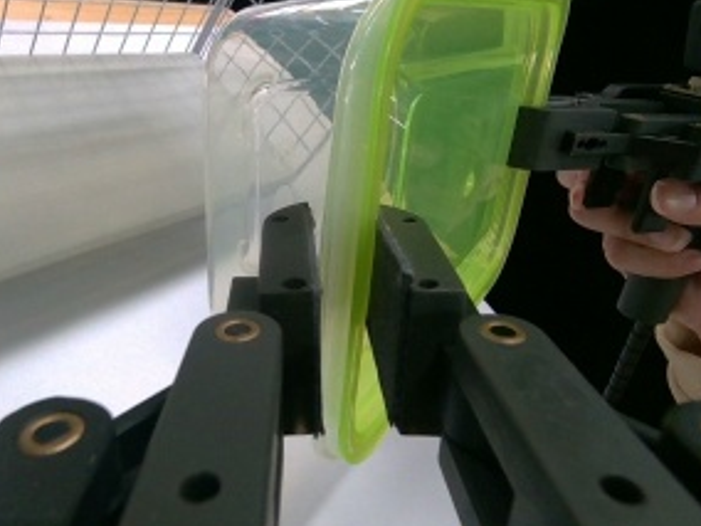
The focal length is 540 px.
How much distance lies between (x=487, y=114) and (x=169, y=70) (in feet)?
1.089

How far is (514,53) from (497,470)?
165 millimetres

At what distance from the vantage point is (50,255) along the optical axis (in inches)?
10.99

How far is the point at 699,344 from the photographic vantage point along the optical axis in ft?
1.043

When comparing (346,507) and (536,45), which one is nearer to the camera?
(536,45)

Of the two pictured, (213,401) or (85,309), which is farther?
(85,309)

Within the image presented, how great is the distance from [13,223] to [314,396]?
0.864ft

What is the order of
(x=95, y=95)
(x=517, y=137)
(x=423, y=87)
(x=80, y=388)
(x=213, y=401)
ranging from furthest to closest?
1. (x=95, y=95)
2. (x=80, y=388)
3. (x=517, y=137)
4. (x=423, y=87)
5. (x=213, y=401)

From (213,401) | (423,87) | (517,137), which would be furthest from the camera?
(517,137)

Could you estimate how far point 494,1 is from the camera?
176mm

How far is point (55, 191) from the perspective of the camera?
304 mm

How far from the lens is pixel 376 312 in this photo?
101 millimetres

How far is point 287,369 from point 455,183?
0.145 m

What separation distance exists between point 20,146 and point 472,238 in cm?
26.8

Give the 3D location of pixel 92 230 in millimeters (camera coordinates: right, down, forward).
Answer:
(-153, -19, 305)

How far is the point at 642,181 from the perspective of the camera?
250 mm

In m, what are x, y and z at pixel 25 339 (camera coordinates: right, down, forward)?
(-0.165, 0.039, 0.258)

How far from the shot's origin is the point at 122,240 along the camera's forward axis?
33.0 centimetres

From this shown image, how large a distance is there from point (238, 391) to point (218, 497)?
0.051 ft

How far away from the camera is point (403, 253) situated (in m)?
0.094

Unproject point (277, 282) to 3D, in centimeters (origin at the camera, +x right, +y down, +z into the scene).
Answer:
(-1.2, 0.3, 8.4)

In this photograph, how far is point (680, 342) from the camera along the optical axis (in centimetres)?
32.4

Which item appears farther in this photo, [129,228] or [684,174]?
[129,228]
